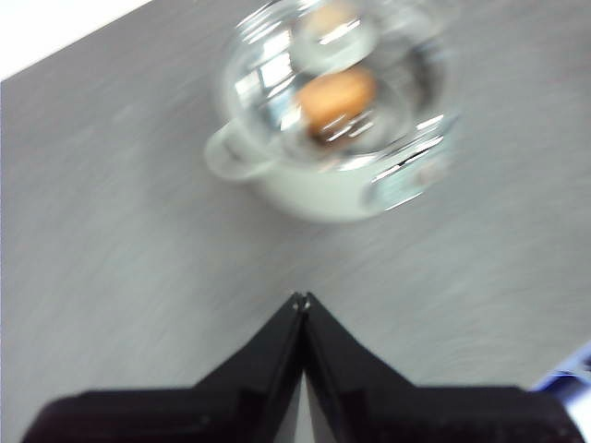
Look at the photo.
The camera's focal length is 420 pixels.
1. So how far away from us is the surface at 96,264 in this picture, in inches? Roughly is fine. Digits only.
21
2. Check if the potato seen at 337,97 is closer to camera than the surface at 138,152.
yes
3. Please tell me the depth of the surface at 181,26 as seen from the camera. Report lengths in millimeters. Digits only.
687
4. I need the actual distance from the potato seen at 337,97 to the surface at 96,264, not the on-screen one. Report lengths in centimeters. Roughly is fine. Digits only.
36
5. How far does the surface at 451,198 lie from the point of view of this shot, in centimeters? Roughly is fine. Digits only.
50
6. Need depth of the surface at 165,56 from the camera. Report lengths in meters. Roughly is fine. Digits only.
0.66
